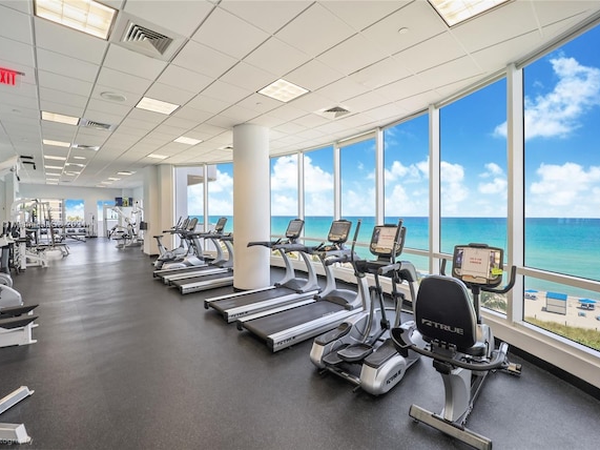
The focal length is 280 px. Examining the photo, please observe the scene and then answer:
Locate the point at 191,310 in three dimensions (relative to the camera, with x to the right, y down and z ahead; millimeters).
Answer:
(-1742, 1371, 4465)

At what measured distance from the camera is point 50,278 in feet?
21.4

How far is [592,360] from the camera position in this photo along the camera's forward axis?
2.52 meters

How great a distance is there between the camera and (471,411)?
225 centimetres

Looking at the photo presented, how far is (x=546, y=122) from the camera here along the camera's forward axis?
130 inches

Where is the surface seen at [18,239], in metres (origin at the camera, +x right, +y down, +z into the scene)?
(-7.04, 0.35, 6.76)

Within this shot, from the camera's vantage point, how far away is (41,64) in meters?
3.04

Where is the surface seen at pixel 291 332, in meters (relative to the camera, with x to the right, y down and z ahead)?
(-0.11, 1.27, 3.33)

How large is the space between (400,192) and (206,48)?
14.4 feet

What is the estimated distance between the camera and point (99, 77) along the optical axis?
3.36m

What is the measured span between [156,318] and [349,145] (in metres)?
5.03

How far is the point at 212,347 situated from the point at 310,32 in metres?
3.44

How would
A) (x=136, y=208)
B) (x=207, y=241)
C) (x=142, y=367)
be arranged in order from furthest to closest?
(x=136, y=208) → (x=207, y=241) → (x=142, y=367)

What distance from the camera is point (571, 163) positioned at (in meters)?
3.83

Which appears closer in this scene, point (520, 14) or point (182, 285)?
point (520, 14)

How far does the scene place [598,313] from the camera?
9.45 feet

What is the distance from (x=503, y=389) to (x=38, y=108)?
273 inches

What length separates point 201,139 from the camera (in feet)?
20.7

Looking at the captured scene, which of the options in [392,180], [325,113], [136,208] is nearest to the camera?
[325,113]

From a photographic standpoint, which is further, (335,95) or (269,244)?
(269,244)

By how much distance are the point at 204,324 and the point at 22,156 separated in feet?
26.5

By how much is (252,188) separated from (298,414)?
394 cm

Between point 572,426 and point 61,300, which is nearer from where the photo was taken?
point 572,426
